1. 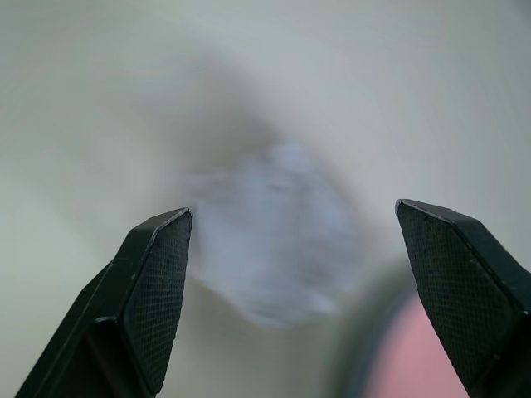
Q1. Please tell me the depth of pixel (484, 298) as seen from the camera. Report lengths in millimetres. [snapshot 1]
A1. 62 mm

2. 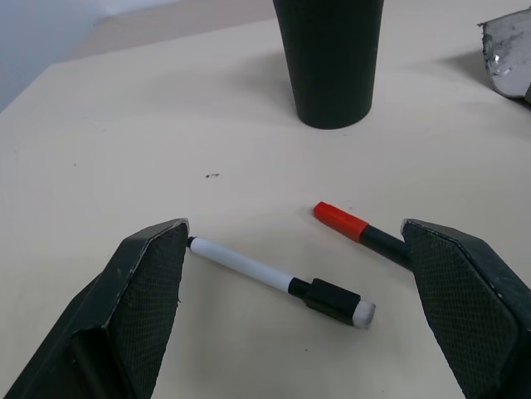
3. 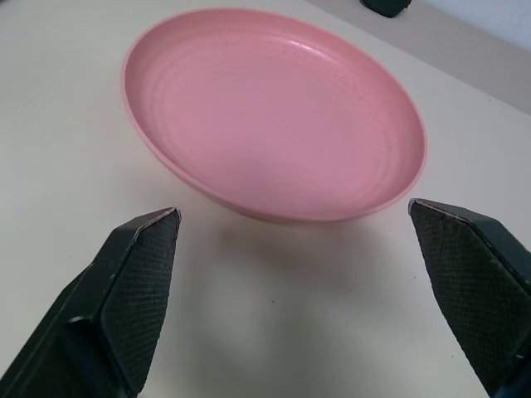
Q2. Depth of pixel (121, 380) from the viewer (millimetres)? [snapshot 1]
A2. 61 mm

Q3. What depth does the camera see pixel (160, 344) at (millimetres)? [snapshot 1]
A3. 71 mm

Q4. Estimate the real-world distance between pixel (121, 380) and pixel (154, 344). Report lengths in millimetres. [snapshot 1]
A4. 9 mm

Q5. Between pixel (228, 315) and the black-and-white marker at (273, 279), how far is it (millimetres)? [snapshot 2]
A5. 28 mm

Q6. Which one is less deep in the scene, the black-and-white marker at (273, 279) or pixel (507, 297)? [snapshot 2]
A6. pixel (507, 297)

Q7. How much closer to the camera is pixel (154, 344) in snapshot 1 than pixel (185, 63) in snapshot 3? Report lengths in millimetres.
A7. 161 mm

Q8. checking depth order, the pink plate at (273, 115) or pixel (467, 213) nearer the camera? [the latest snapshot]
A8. pixel (467, 213)

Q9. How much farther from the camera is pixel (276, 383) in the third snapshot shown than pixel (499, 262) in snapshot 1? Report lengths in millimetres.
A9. 68 mm

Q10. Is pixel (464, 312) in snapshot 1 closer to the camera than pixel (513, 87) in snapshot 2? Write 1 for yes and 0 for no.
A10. 1

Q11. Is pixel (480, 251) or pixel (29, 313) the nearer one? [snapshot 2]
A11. pixel (480, 251)

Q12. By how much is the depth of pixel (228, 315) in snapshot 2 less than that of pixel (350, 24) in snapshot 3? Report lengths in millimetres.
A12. 201 mm

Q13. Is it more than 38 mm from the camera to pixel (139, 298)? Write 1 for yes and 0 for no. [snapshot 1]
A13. 1

